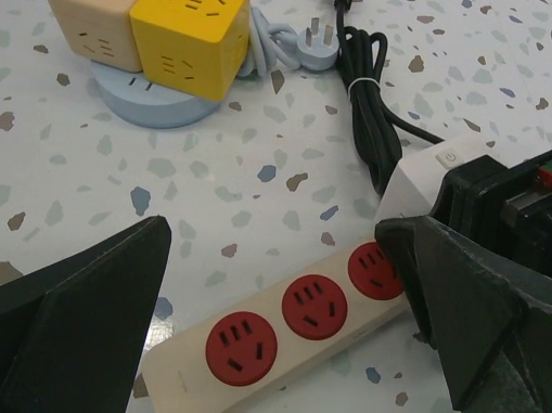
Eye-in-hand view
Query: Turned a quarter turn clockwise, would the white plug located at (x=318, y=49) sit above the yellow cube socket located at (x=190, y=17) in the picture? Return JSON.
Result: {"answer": "no"}
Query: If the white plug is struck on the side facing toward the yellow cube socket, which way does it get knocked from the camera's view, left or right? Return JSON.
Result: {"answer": "right"}
